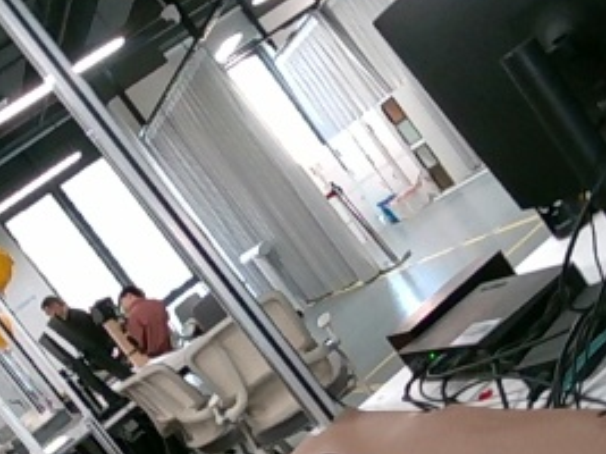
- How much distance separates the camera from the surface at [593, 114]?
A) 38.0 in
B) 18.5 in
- A
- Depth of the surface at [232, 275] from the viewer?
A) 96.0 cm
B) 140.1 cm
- B
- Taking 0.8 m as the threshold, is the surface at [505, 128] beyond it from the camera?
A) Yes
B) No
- A
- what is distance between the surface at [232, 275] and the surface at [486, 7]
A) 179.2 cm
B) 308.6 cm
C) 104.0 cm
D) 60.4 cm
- D
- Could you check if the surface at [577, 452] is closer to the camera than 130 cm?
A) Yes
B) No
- A
